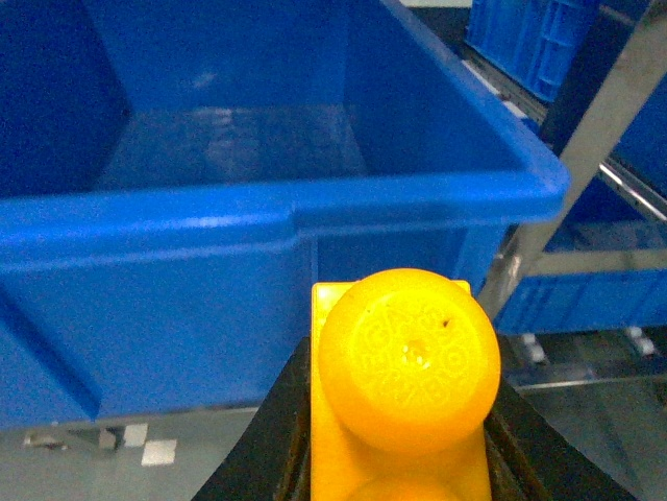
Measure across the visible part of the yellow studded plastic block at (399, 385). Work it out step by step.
Actual size ≈ 3.2 cm
Opposite edges: (312, 385), (497, 385)
Apparent size = 497 − 312 = 185 px
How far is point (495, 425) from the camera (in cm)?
7.0
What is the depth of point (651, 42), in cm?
23.5
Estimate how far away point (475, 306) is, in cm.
7.1
